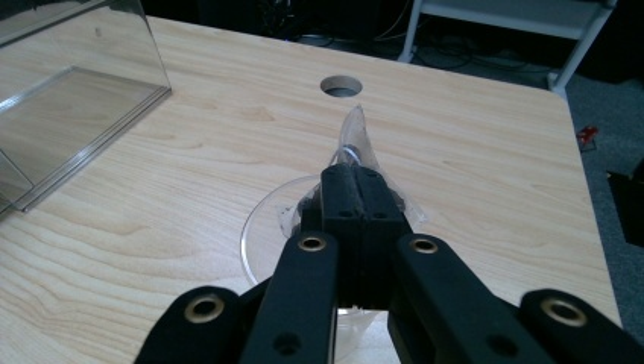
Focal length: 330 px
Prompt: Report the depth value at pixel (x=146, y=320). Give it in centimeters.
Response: 20.2 cm

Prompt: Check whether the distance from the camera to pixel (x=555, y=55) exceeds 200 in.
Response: no

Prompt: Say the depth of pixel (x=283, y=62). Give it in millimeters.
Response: 429 mm

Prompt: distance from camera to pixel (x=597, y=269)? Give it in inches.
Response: 9.2 in

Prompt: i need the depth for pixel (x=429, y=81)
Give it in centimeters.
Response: 40.3 cm

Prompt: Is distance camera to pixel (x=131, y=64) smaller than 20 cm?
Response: no

